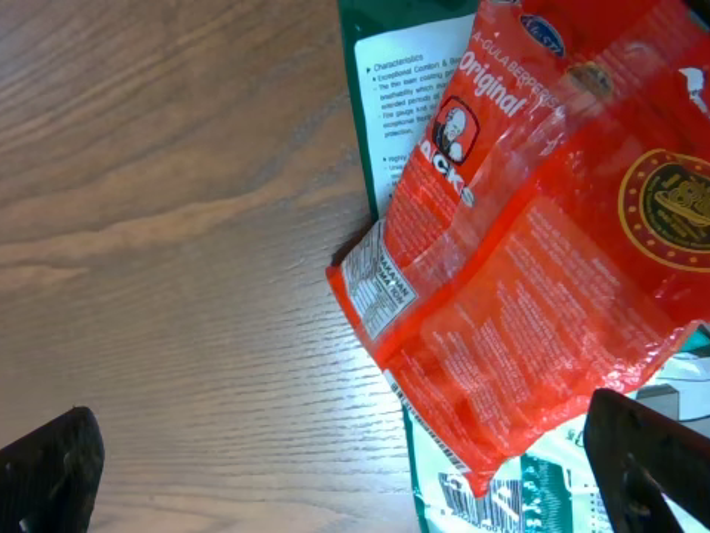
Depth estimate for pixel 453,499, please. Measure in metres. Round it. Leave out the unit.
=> 0.23
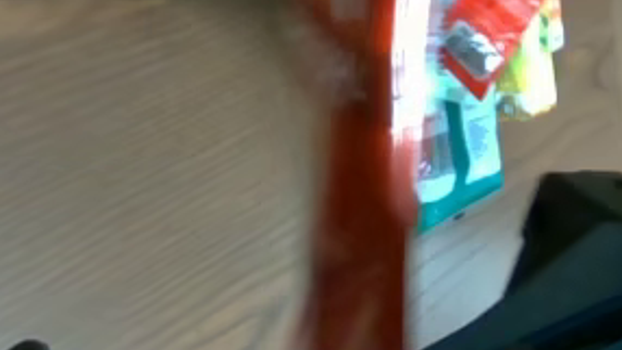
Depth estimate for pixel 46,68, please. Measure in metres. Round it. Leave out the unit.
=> 0.29
